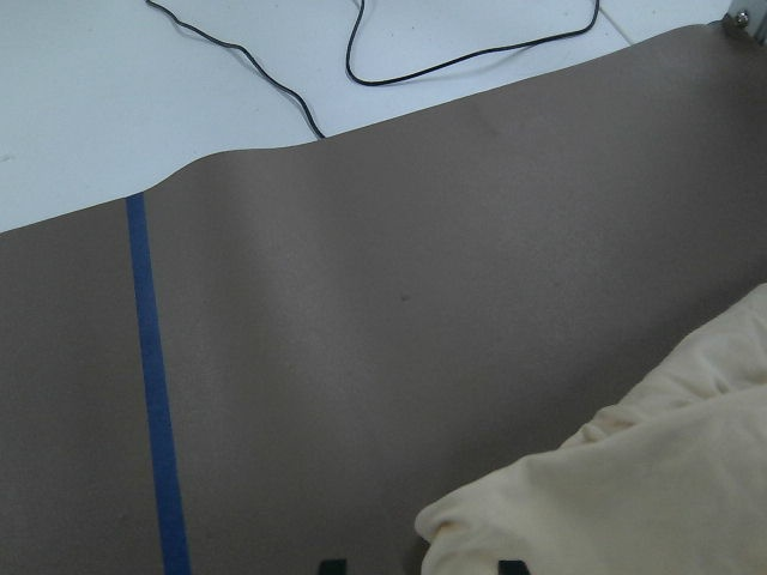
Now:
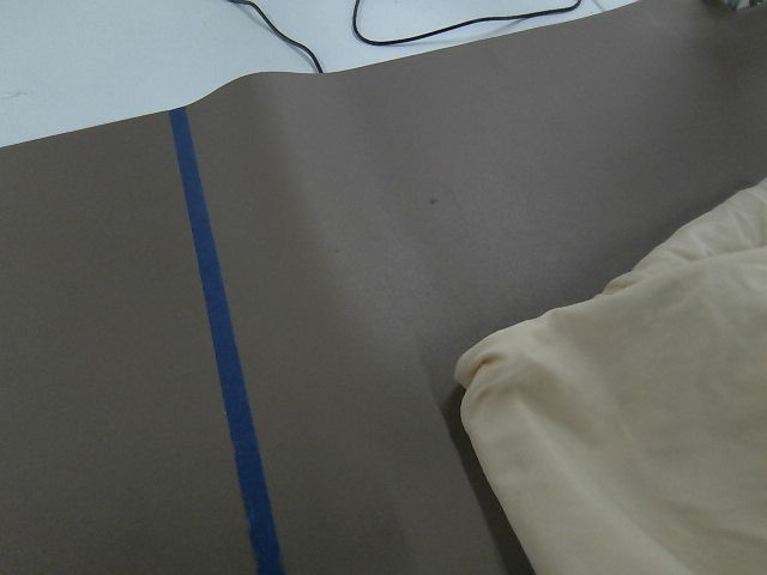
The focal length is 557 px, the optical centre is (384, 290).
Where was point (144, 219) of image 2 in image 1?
[92, 329]
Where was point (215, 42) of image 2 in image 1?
[203, 92]
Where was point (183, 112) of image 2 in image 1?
[141, 198]
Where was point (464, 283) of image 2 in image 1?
[435, 403]
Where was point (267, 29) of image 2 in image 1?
[257, 74]
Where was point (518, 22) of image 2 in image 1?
[522, 51]
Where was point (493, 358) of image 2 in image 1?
[453, 522]
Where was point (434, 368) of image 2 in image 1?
[396, 513]
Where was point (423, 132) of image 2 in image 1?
[397, 213]
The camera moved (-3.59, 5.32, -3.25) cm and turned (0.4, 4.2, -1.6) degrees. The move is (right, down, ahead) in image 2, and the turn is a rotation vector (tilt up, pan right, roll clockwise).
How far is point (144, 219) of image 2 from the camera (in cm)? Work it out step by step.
In image 1: (92, 329)
Lens distortion: small
Corrected for the turn = (92, 329) rotated by (-0.4, -4.2, 1.6) degrees = (37, 326)
Shift in x = 37 - 144 = -107 px
Pixels from centre = 37 - 384 = -347 px
Depth = (focal length · move right - pixels from centre · move ahead) / shift = (557 · (-3.59) - (-347) · (-3.25)) / (-107) = (-1999.63 - 1127.75) / (-107) = -3127.38 / (-107) = 29.2 cm
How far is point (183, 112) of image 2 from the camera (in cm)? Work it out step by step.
In image 1: (141, 198)
Lens distortion: small
Corrected for the turn = (141, 198) rotated by (-0.4, -4.2, 1.6) degrees = (94, 191)
Shift in x = 94 - 183 = -89 px
Pixels from centre = 94 - 384 = -290 px
Depth = (focal length · move right - pixels from centre · move ahead) / shift = (557 · (-3.59) - (-290) · (-3.25)) / (-89) = (-1999.63 - 942.5) / (-89) = -2942.13 / (-89) = 33.1 cm
